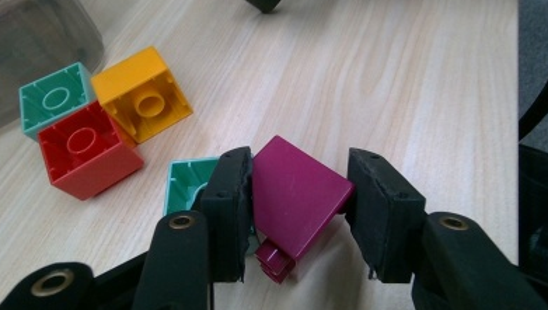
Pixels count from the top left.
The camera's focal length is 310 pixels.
How far from the camera would you say the magenta block at pixel [296, 197] is (centimeters)? Digits only. 9.1
Does the spot at [390, 17] appear deeper in the image than the spot at [84, 3]? No
Relative to the camera, is the spot at [405, 265] nearer than the spot at [295, 157]? Yes
What's the z-distance of the spot at [332, 190] from the camera (centimeters)? Digits only. 9.0
Along the viewing direction, how far away is the spot at [114, 284] (centimeters)? Digits only. 6.3
distance camera the spot at [244, 66]
Use centimeters. Digits only. 16.9
